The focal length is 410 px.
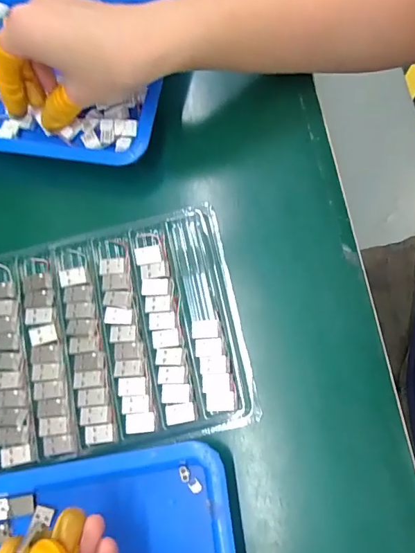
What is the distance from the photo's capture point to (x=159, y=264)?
1.011 ft

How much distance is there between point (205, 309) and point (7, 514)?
0.596ft

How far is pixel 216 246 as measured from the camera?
0.309 metres

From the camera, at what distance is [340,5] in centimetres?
29.1

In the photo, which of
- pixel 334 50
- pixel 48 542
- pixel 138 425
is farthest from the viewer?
pixel 334 50

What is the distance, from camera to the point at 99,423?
0.281 metres

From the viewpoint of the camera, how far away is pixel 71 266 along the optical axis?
322 millimetres

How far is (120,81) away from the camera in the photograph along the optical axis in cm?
29.7

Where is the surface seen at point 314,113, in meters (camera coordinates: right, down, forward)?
(0.091, -0.129, 0.329)

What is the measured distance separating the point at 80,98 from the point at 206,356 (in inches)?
7.95

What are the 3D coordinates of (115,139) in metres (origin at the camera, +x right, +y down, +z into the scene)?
(-0.065, -0.104, 0.351)

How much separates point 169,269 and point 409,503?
0.229 metres

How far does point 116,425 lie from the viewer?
0.281 meters

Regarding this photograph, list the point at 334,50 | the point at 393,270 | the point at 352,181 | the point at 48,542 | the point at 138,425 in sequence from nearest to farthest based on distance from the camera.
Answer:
the point at 48,542
the point at 138,425
the point at 334,50
the point at 393,270
the point at 352,181

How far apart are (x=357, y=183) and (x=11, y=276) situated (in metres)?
0.967

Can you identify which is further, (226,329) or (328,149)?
(328,149)

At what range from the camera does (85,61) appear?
29.2 cm

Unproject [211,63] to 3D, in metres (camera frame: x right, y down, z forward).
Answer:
(0.009, -0.148, 0.306)

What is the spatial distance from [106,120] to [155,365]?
198 mm

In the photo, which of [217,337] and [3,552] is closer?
[3,552]

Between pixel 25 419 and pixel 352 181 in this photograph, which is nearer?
pixel 25 419

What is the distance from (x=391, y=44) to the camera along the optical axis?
0.996ft

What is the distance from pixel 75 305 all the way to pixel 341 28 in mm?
277
